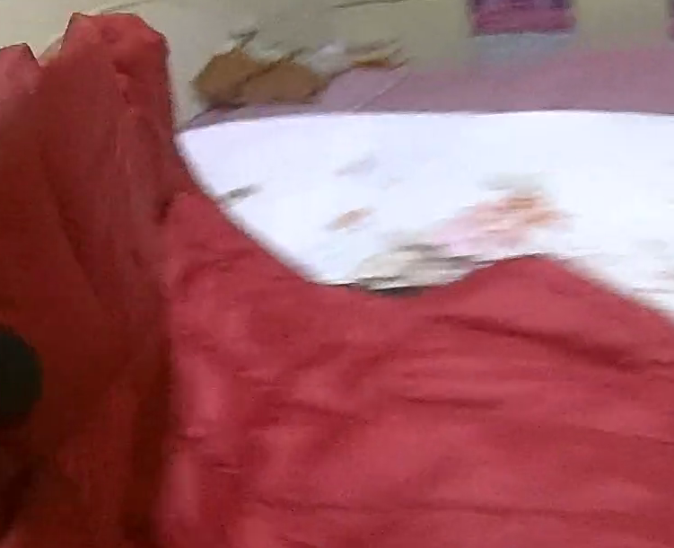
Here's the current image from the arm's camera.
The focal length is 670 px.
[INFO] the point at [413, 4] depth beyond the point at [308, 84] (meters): 0.5
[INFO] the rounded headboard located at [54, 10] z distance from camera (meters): 1.4
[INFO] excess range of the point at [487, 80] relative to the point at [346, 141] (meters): 1.2
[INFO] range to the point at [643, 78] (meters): 1.6
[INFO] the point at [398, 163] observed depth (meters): 0.6
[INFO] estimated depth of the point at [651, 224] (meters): 0.4
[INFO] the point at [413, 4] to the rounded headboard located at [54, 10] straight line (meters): 1.5
